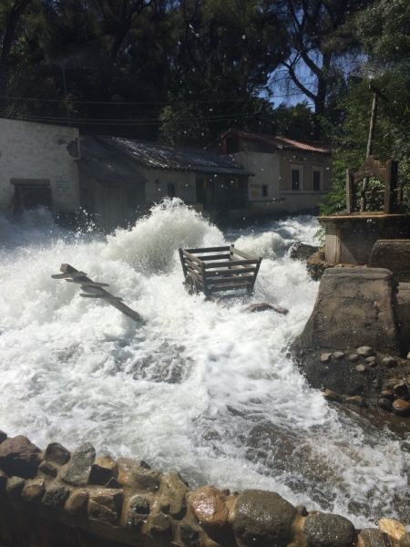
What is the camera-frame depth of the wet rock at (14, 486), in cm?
315.6
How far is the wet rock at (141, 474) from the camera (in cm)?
318.4
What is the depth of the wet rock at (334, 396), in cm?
503.9
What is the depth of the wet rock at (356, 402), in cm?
490.6
